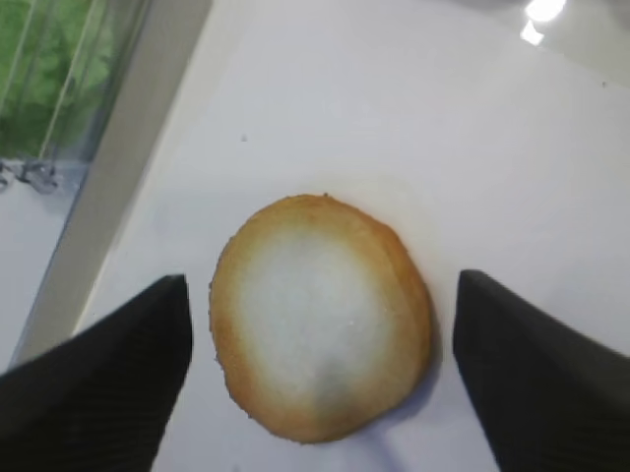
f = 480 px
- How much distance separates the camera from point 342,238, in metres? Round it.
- Depth: 0.18 m.
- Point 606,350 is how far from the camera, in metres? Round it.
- 0.08 m from the camera.
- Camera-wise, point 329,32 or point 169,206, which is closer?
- The nearer one is point 329,32.
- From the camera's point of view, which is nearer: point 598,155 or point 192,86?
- The nearer one is point 598,155.
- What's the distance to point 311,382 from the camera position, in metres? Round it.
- Roughly 0.18 m from the viewpoint.
